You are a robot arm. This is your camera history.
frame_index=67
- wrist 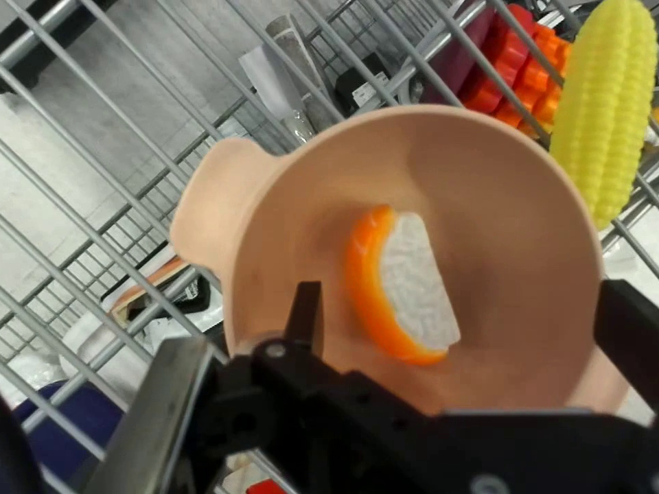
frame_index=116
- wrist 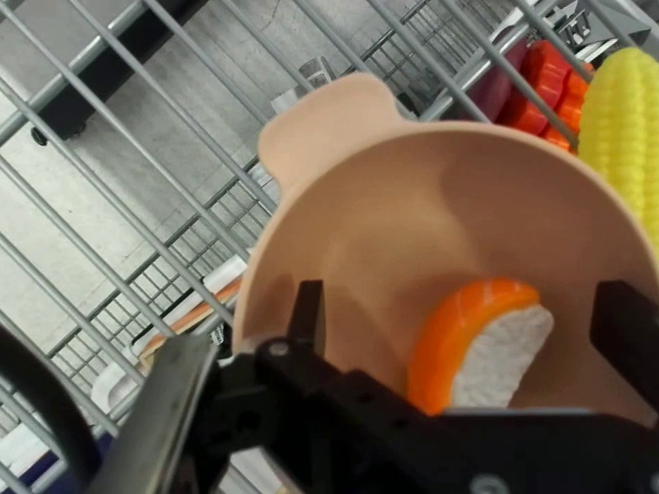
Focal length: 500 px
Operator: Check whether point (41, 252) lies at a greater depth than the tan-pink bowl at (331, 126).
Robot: yes
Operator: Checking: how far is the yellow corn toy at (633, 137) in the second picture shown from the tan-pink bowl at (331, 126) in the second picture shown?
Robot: 3.8 in
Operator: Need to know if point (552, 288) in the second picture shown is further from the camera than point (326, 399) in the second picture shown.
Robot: yes
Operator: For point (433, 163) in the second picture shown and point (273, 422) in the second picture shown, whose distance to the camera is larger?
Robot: point (433, 163) in the second picture shown
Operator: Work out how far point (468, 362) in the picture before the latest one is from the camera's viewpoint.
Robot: 7.4 in
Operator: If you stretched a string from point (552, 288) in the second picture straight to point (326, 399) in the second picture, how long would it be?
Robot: 4.3 in
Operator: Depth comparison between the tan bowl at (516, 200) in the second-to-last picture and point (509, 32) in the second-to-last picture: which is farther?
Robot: point (509, 32) in the second-to-last picture
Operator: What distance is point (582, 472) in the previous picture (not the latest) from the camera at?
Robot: 3.1 in
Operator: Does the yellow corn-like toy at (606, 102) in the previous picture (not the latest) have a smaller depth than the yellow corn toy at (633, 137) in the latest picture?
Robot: no
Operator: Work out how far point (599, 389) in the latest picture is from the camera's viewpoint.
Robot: 6.3 in
